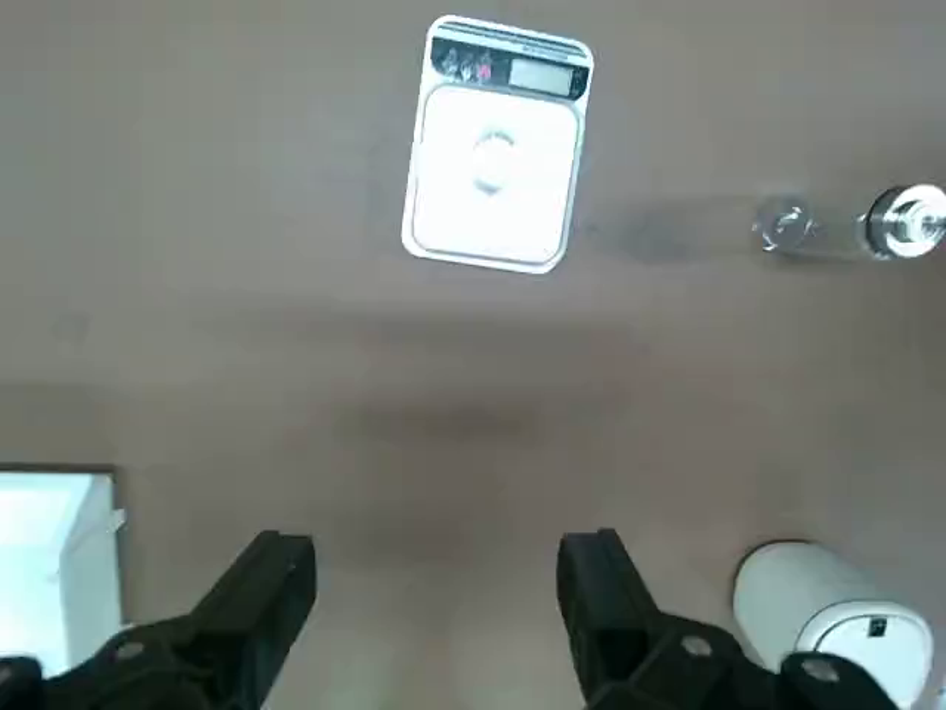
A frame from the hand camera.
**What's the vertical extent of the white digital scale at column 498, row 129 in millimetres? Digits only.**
33

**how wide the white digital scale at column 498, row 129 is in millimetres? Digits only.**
146

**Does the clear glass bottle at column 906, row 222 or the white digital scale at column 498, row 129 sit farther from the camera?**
white digital scale

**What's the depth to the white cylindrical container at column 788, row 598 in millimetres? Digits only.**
576

